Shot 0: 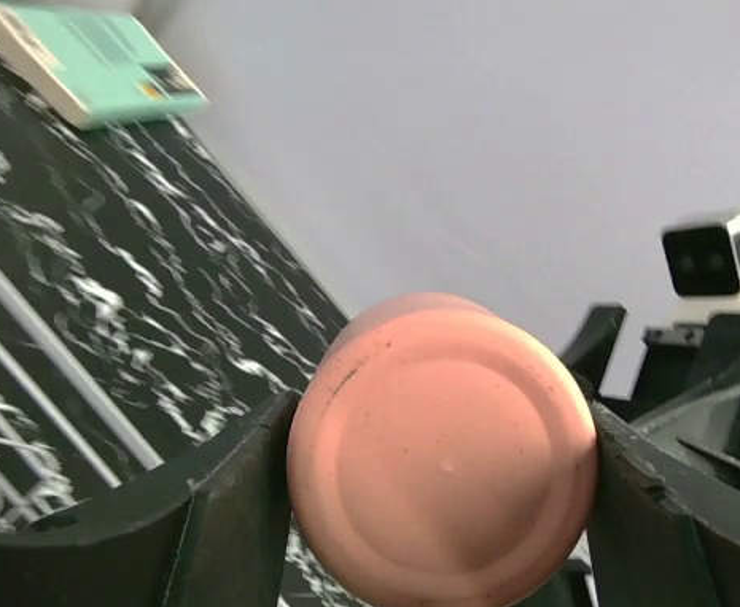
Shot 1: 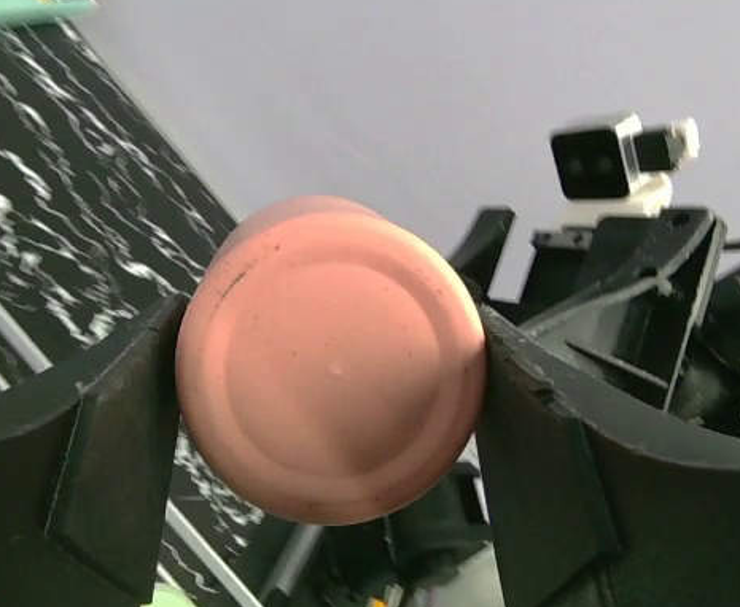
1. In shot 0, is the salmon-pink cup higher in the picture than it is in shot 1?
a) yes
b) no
b) no
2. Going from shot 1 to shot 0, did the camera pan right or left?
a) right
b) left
b) left
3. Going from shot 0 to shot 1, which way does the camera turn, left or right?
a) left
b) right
b) right
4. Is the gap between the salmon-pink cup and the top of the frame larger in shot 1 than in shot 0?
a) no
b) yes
a) no
